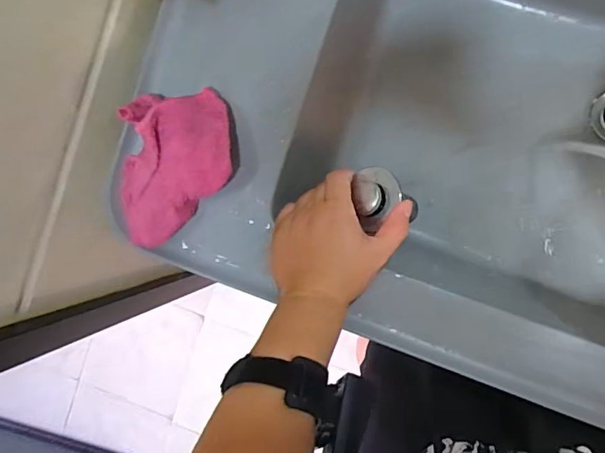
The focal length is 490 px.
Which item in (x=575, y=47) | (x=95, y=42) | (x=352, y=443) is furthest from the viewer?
(x=575, y=47)

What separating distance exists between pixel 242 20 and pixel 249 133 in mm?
101

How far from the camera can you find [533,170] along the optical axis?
520mm

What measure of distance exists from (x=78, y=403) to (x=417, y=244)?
52.54 inches

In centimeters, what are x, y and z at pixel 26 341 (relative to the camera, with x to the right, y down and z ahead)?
(-25.8, 10.8, 50.0)

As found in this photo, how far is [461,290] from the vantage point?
525 mm

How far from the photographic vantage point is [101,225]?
53.1 centimetres

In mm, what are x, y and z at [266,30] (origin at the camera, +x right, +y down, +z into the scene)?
(-31, -174, 433)

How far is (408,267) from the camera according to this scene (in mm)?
530

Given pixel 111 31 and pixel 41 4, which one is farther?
pixel 111 31

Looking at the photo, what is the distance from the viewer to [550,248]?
1.697 feet

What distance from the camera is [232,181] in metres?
0.452

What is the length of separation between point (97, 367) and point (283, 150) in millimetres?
1242

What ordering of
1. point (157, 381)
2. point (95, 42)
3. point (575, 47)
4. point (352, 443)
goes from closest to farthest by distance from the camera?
1. point (352, 443)
2. point (95, 42)
3. point (575, 47)
4. point (157, 381)

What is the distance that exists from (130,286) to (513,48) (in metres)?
0.526

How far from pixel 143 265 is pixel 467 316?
389mm

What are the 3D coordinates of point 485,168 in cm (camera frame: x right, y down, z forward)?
(20.7, -6.6, 53.3)

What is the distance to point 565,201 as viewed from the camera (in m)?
0.521

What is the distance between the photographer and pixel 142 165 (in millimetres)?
425

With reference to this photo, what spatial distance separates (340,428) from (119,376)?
123.9cm

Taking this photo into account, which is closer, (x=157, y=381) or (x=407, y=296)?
(x=407, y=296)

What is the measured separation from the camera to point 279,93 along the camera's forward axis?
17.25 inches
